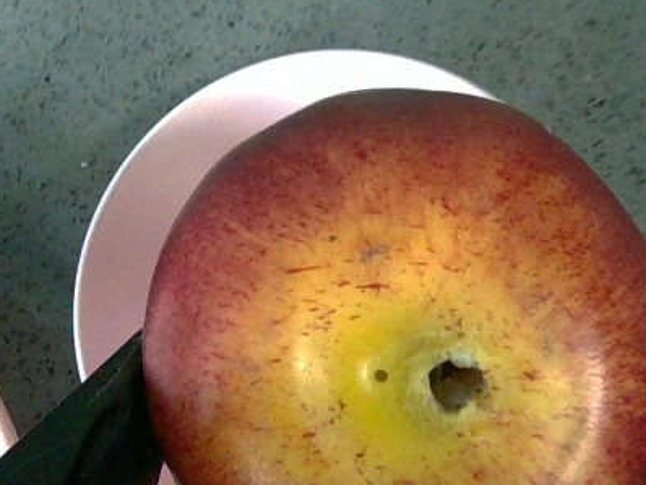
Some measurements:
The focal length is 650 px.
Input: Of pixel (375, 466) and pixel (299, 8), which one is farther from the camera?
Output: pixel (299, 8)
Input: Estimate the camera's range to pixel (578, 375). Report lengths in centimeters. A rough figure will do.
Output: 7
Input: Depth reading at pixel (452, 109)? Report lengths in centimeters. A rough figure will do.
Output: 8
